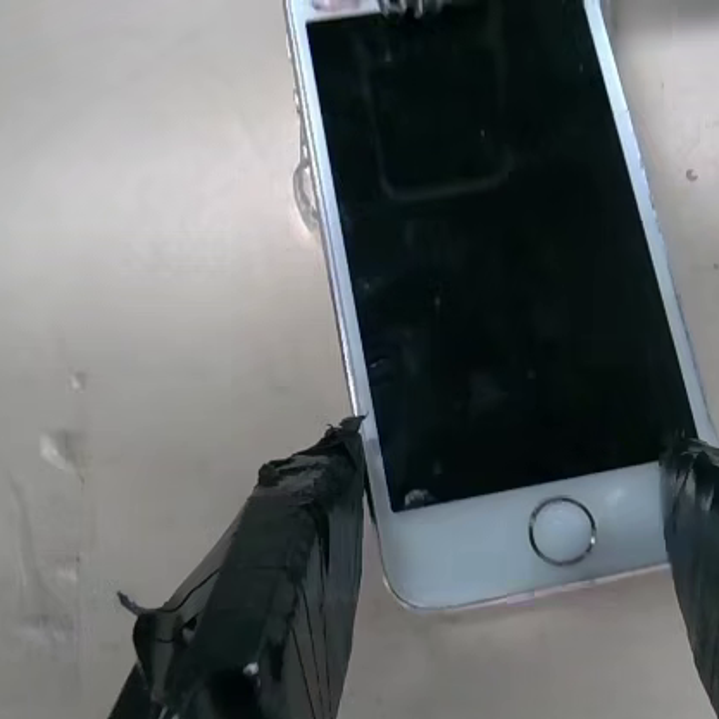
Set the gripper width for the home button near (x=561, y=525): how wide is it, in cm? 1.0 centimetres
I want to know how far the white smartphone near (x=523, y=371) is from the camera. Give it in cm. 10.9 centimetres
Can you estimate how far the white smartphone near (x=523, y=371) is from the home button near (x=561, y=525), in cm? 2.5 centimetres
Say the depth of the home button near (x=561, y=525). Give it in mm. 103 millimetres
